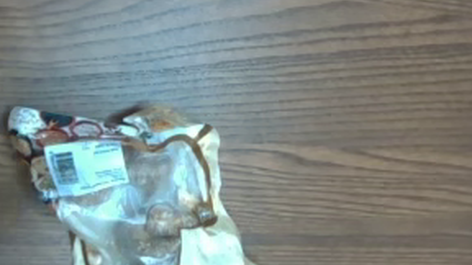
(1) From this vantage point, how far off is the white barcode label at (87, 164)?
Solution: Maybe 34.9 cm.
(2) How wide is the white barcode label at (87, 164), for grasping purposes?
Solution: That'd be about 4.7 cm.
